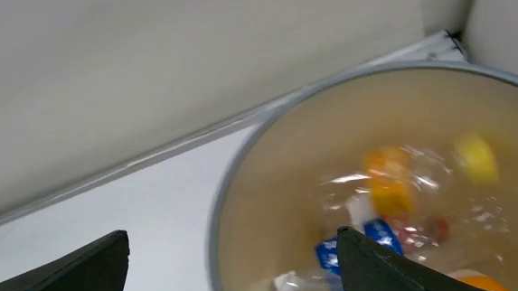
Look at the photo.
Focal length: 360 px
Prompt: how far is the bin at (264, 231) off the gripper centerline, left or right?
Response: Best guess: 2.2 cm right.

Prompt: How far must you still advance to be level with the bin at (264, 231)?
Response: Close to 9.0 cm.

